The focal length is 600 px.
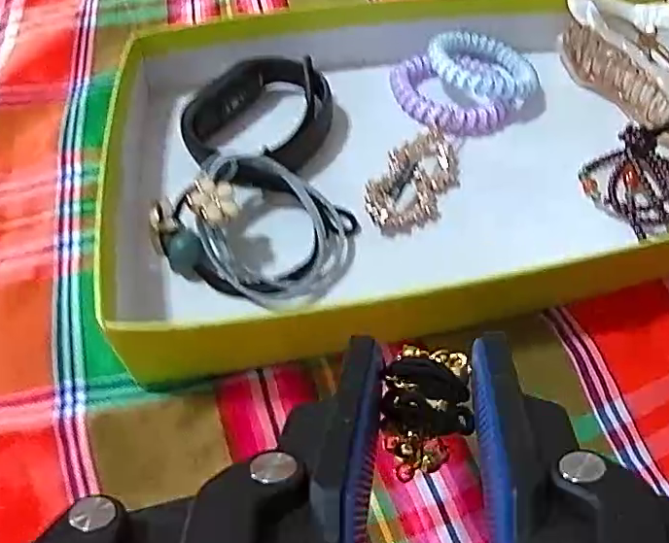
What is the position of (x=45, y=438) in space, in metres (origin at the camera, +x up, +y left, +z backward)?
(-0.053, 0.090, -0.166)

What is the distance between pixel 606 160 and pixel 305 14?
0.144 metres

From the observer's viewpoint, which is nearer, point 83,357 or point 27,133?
point 83,357

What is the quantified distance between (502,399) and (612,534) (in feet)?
0.115

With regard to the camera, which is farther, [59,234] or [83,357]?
[59,234]

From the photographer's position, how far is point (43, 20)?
0.291m

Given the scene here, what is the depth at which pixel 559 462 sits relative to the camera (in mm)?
78

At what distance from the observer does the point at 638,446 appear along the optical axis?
162 millimetres

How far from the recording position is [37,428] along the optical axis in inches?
6.57

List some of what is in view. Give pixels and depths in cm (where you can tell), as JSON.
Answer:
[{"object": "gold clip", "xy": [414, 181], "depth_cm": 21.9}, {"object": "black band", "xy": [253, 107]}, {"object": "beaded bracelet", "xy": [656, 186]}, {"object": "yellow-green tray", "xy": [433, 322], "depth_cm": 17.6}]

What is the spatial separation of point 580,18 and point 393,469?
0.680ft

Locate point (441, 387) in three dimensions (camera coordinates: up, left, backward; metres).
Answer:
(-0.024, -0.021, -0.120)

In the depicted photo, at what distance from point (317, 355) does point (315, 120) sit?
93 millimetres

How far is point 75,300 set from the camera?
0.196 m

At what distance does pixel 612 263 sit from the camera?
6.67 inches

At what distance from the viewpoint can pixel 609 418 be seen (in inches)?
6.60

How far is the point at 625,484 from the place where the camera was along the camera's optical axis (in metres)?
0.071

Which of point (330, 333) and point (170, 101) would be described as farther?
point (170, 101)
